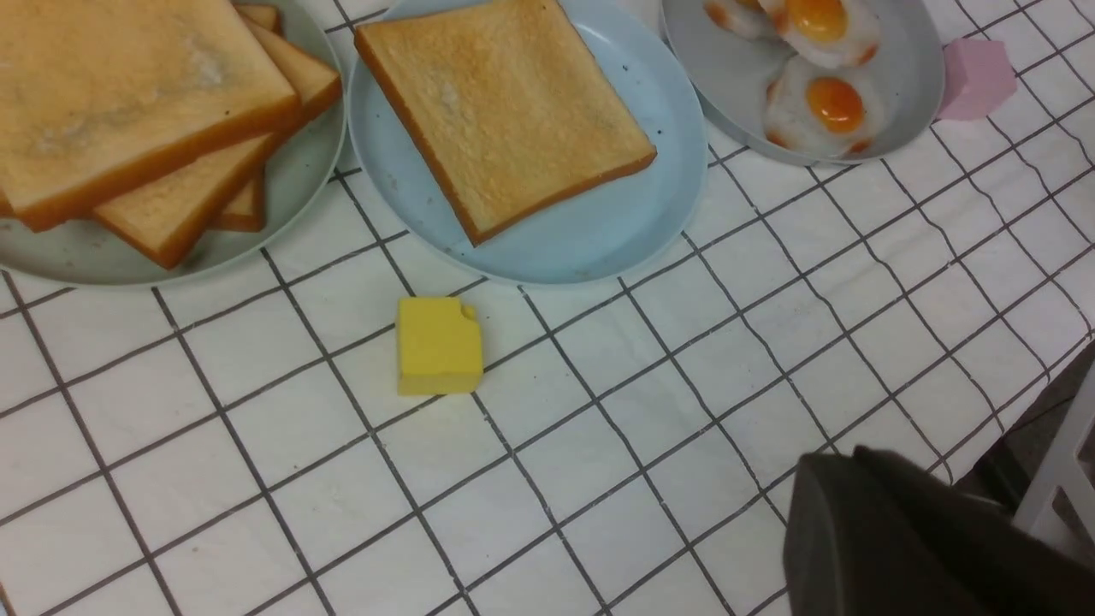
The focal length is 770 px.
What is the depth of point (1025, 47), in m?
0.533
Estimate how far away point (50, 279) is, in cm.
31.6
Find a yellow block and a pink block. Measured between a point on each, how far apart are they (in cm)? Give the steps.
Yellow block: pixel (438, 345), depth ≈ 32.5 cm
Pink block: pixel (974, 77), depth ≈ 46.3 cm
Difference across the image ≈ 33.7 cm
Depth difference = 46.3 - 32.5 = 13.8 cm
Straight-line distance = √(difference across the image² + depth difference²) = √(33.7² + 13.8²) = 36.4 cm
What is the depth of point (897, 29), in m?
0.501
